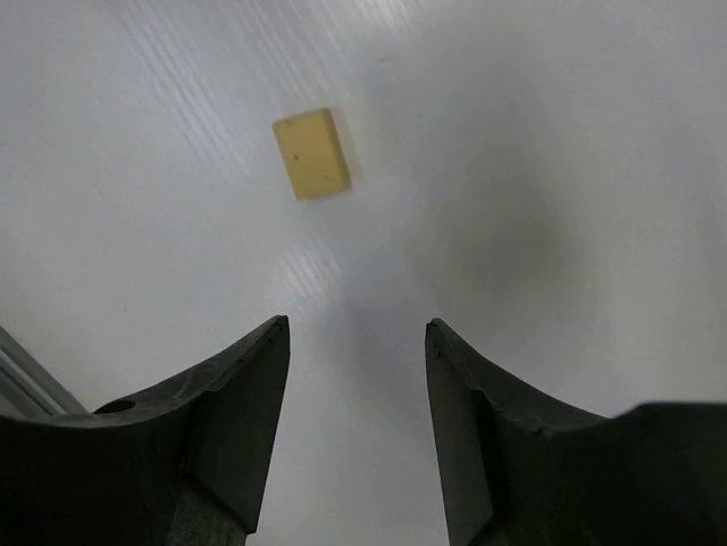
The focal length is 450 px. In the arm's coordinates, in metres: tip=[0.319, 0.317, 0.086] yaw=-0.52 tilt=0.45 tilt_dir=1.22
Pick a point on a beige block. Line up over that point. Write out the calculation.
Beige block: pixel (307, 135)
Going straight down, the gripper lands at: (373, 253)
Offset right in the image ≈ -0.025 m
Offset up in the image ≈ 0.055 m
Image right, in the arm's axes = (cos(yaw), sin(yaw)) = (cos(-0.52), sin(-0.52)) = (0.868, -0.497)
Image up, in the arm's axes = (-sin(yaw), cos(yaw)) = (0.497, 0.868)
Move = offset right · image right + offset up · image up = -0.025 · (0.868, -0.497) + 0.055 · (0.497, 0.868) = (0.006, 0.060) m
Target = tip + move = (0.319, 0.317) + (0.006, 0.060) = (0.325, 0.377) m
Length of the move = √(0.006² + 0.060²) = 0.060 m
Lined up before the move (within 0.02 m)? 0.060 ≥ 0.02, so no
